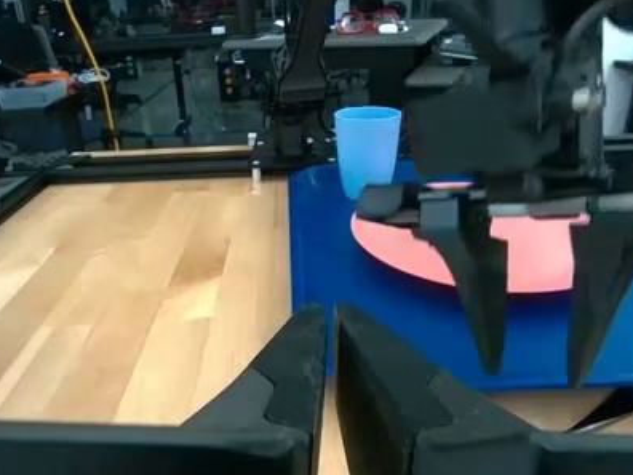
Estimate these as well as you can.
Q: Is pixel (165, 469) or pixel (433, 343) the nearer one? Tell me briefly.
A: Pretty sure it's pixel (165, 469).
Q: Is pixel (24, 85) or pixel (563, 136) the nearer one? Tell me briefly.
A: Pretty sure it's pixel (563, 136).
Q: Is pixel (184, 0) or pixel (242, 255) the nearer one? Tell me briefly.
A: Pretty sure it's pixel (242, 255).
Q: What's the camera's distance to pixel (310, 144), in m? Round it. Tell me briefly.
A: About 0.77m.
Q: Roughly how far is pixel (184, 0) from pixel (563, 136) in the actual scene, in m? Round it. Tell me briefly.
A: Roughly 3.50m.
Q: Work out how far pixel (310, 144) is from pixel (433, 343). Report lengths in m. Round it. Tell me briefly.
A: roughly 0.44m
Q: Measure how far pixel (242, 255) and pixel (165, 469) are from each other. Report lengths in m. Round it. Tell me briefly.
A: My estimate is 0.51m.
